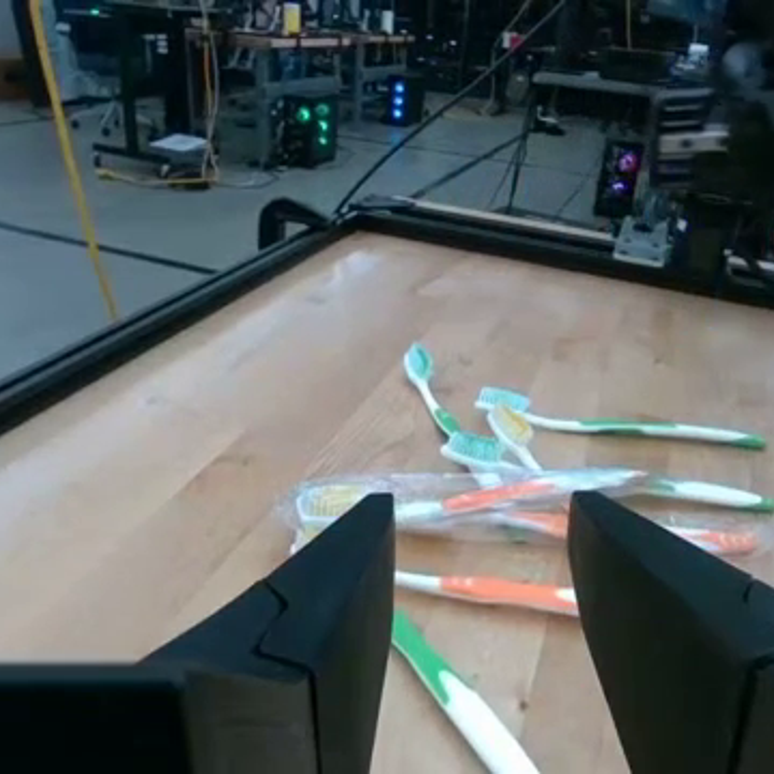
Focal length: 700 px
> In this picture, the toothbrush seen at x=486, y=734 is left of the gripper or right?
right
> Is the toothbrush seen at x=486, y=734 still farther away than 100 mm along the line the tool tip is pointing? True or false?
false
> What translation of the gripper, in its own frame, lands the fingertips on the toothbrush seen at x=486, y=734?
right 15 mm, then down 134 mm, then forward 87 mm
